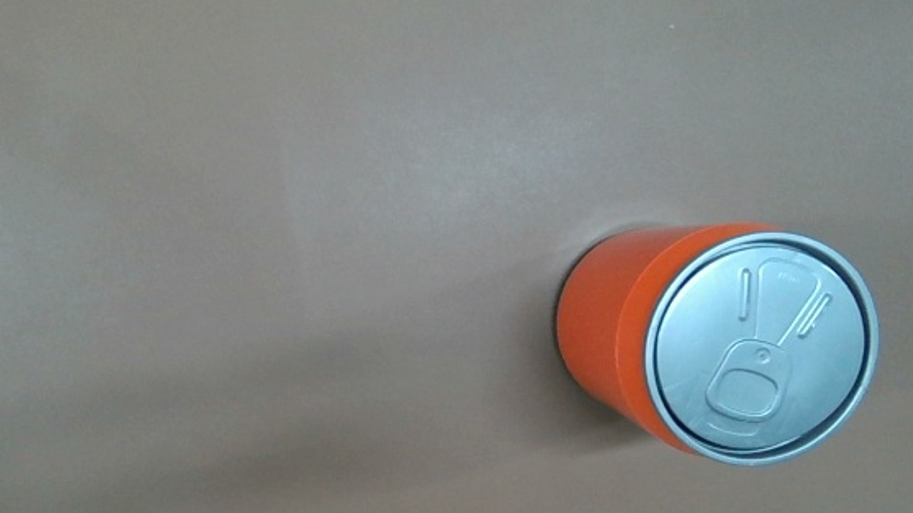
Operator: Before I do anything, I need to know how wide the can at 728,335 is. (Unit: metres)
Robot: 0.165
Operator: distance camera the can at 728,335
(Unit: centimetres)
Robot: 43.6
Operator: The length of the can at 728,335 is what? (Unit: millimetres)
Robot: 248
